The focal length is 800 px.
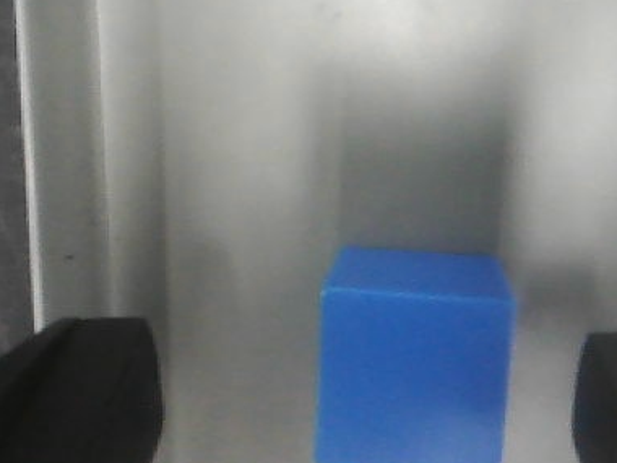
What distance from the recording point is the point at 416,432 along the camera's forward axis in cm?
14.4

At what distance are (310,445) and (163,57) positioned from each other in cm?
9.3

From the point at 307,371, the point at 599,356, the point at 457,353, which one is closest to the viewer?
the point at 599,356

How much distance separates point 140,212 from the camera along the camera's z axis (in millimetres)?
179

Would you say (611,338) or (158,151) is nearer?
(611,338)

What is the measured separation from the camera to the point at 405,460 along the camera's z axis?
0.145m

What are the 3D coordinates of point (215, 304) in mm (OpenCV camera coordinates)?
(-21, 16, 182)

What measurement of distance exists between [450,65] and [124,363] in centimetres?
9.3

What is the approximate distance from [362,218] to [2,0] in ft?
0.301

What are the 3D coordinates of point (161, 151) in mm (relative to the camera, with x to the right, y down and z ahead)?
(-32, -17, 175)

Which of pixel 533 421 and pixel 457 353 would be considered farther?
pixel 533 421

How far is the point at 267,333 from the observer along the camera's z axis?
0.182 meters

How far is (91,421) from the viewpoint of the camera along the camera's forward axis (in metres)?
0.100

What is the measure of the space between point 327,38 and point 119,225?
0.202 feet

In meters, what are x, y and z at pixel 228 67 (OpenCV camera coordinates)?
(-0.017, -0.035, 0.170)

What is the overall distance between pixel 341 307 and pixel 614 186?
0.224 ft

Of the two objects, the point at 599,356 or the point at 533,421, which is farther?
the point at 533,421

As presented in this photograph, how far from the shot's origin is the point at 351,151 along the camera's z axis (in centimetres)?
17.2

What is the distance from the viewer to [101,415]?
0.101 meters

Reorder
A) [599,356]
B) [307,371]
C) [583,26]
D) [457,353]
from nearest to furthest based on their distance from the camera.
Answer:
[599,356], [457,353], [583,26], [307,371]

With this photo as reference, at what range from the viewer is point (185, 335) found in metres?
0.184

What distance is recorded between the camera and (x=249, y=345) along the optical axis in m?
0.183

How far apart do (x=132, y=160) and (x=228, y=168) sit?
0.83 inches
